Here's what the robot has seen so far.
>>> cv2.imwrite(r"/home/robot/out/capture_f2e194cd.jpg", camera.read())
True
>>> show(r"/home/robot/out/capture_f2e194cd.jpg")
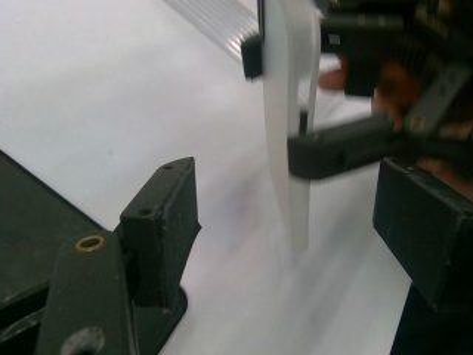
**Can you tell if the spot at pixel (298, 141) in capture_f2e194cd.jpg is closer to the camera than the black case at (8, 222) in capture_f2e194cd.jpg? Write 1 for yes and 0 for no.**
1

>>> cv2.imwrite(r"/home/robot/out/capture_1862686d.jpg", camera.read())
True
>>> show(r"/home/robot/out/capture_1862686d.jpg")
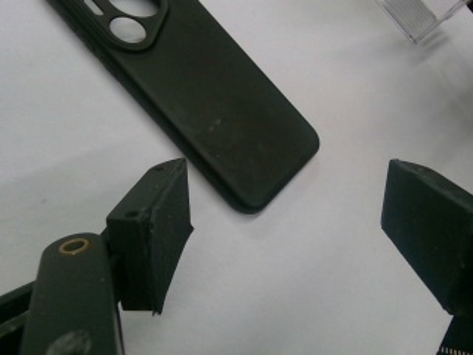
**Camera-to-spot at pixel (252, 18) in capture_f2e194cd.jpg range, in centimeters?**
That's 38.4cm.

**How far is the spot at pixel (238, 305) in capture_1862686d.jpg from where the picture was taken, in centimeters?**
Depth: 14.8cm.

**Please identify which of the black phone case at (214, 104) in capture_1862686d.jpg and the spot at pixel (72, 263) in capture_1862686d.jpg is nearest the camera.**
Closer: the spot at pixel (72, 263) in capture_1862686d.jpg

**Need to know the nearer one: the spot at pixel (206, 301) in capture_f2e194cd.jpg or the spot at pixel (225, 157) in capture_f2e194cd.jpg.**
The spot at pixel (206, 301) in capture_f2e194cd.jpg is in front.

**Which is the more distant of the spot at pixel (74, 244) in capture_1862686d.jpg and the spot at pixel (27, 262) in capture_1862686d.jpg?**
Farther: the spot at pixel (27, 262) in capture_1862686d.jpg

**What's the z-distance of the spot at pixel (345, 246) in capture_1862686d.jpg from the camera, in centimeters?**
Its depth is about 18.7cm.

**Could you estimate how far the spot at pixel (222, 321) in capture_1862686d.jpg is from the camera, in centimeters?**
The camera is 14.2cm from the spot at pixel (222, 321) in capture_1862686d.jpg.

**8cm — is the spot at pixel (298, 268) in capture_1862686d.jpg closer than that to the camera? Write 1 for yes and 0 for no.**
0

